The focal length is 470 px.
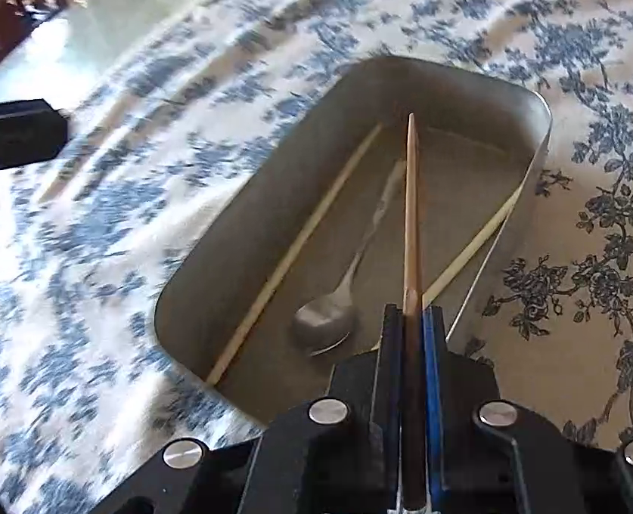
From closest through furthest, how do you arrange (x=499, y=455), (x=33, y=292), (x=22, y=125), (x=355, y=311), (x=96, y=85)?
(x=499, y=455) → (x=22, y=125) → (x=355, y=311) → (x=33, y=292) → (x=96, y=85)

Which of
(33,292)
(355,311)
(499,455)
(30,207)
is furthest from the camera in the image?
(30,207)

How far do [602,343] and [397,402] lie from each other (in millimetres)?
158

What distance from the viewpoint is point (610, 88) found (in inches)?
10.80

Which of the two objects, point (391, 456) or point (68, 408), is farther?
point (68, 408)

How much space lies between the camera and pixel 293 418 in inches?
3.25

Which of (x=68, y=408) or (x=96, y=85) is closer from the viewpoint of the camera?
(x=68, y=408)

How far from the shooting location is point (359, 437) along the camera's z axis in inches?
3.20

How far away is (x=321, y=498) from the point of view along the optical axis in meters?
0.073

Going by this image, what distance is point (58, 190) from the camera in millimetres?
357

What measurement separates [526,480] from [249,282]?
20.1 cm

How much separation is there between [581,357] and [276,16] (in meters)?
0.399

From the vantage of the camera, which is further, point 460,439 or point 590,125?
point 590,125

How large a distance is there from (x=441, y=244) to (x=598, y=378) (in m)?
0.108

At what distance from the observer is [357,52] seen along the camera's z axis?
35.7 cm

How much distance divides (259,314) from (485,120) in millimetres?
169

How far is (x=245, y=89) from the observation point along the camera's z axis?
0.363 metres

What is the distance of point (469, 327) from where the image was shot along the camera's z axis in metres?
0.209

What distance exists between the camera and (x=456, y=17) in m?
0.360

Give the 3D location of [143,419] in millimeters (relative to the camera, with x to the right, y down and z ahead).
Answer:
(-96, 87, 229)

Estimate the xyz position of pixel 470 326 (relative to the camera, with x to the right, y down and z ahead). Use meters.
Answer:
(0.072, 0.034, 0.210)

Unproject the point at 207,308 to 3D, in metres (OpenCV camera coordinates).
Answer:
(-0.055, 0.026, 0.228)

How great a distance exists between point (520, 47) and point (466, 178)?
0.505ft
